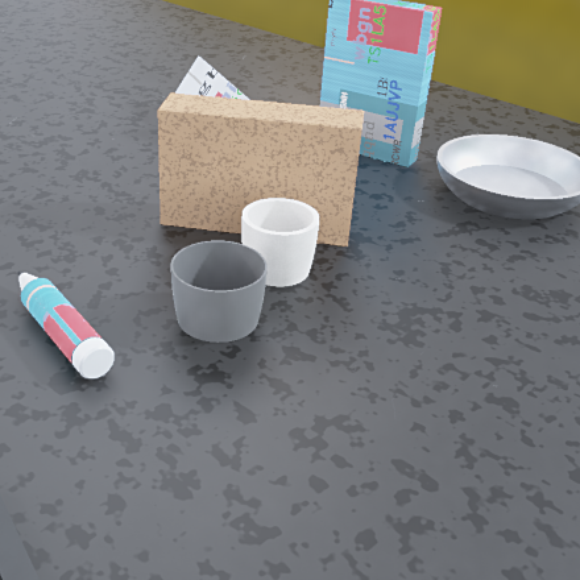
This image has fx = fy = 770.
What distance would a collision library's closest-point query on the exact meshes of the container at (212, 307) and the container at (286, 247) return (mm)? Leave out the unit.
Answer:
14
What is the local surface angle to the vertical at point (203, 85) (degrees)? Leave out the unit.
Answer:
35
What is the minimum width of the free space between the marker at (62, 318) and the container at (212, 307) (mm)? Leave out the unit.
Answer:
42
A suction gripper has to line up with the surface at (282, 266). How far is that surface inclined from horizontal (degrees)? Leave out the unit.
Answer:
84
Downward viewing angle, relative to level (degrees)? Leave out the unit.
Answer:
34
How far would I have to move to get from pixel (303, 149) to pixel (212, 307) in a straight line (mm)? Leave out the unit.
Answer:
122
